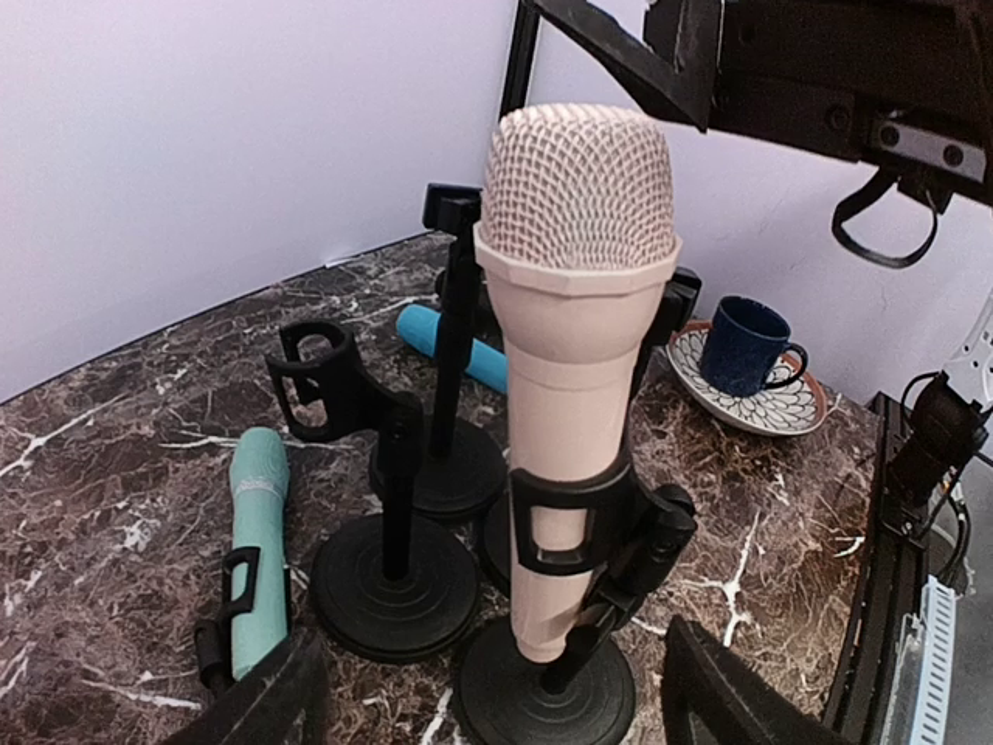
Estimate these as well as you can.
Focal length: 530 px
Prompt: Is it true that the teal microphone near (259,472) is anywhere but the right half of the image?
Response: yes

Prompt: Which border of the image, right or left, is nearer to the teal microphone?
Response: left

